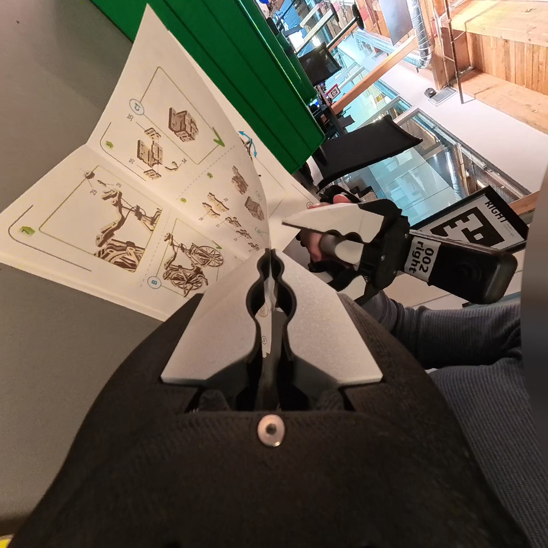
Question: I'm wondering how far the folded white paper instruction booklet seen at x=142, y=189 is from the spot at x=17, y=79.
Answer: 78 mm

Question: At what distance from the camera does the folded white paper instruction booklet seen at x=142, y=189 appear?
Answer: 153 mm

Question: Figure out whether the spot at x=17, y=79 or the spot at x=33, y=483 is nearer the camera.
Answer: the spot at x=33, y=483

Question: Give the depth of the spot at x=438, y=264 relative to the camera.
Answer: 210 mm

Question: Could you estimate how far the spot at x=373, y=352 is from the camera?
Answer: 72 mm

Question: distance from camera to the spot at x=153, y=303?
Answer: 132 mm

